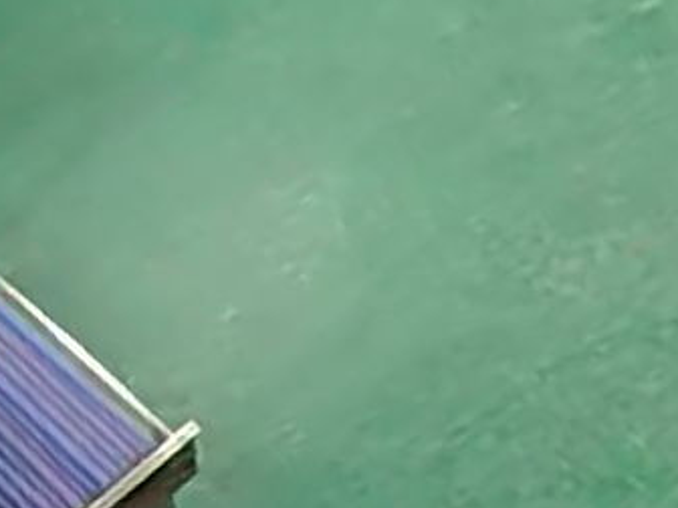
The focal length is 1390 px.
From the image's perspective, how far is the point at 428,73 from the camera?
2.368 m

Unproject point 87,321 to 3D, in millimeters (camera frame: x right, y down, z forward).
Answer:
(-362, 97, 1990)

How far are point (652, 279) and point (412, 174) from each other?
40.0 cm

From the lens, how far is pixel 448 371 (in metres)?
1.983

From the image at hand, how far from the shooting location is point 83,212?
82.83 inches

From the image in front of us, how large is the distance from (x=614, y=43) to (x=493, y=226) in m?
0.488

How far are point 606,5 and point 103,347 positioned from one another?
1.135m

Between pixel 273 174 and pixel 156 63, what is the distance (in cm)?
31.1

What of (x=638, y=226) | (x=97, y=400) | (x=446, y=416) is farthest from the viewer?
(x=638, y=226)

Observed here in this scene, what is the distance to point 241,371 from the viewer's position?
6.473 feet

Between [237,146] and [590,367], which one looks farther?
[237,146]

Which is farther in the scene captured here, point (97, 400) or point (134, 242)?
point (134, 242)

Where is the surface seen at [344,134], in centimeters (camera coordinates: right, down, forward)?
(0.8, -19.4, 225.5)

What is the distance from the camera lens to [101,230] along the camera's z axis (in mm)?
2088

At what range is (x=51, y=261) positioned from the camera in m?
2.051

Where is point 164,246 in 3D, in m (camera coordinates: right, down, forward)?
(-0.264, -0.011, 2.093)

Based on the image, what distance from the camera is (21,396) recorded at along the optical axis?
1.697m

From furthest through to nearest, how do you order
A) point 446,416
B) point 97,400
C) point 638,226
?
point 638,226
point 446,416
point 97,400

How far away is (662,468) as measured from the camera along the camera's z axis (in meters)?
1.873

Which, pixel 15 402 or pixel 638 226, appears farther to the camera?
pixel 638 226

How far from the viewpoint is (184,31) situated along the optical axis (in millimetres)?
2396

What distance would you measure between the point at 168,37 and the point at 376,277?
0.612m

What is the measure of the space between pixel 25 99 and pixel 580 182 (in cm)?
91.1
